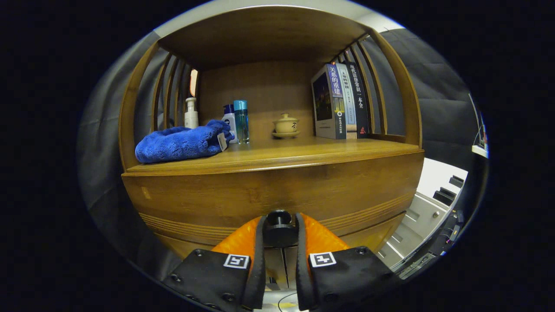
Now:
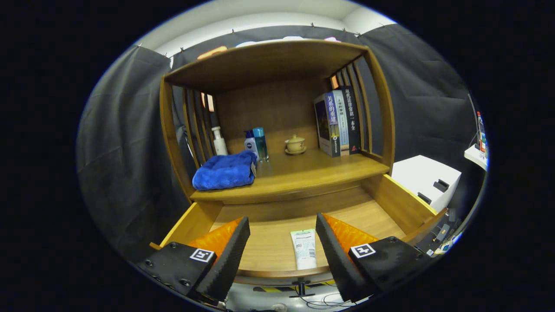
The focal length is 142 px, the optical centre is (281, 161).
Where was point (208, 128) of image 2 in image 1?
[183, 99]
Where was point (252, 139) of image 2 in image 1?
[231, 115]
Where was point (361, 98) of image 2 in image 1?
[369, 74]
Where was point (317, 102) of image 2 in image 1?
[315, 79]
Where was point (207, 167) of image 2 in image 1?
[160, 132]
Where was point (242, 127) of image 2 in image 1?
[223, 105]
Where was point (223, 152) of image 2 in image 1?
[192, 126]
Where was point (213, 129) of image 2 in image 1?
[187, 99]
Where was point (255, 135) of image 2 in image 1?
[236, 109]
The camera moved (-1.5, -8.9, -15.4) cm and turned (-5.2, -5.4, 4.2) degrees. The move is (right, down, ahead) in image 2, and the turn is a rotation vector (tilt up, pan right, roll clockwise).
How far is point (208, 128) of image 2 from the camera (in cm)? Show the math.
Same point in image 1: (183, 99)
Lens distortion: too large to triangulate
Depth by eye ~ 48.8 cm
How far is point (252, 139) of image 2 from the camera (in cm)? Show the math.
Same point in image 1: (231, 115)
Lens distortion: too large to triangulate
Depth by eye ~ 55.4 cm
